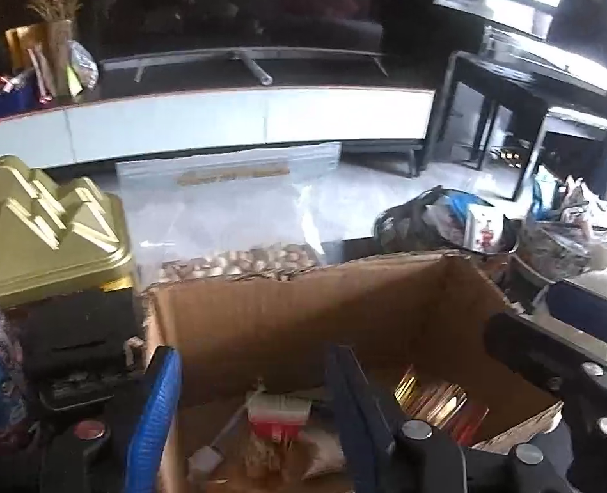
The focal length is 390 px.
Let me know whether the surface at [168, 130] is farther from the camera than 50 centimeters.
Yes
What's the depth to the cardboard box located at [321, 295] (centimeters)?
Approximately 27.3 centimeters
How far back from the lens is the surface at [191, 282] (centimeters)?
Approximately 23.5 centimeters
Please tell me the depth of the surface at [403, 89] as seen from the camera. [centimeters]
Approximately 134.5 centimeters
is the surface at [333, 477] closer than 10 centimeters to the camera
No
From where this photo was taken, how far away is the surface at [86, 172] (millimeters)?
Approximately 1134 millimeters
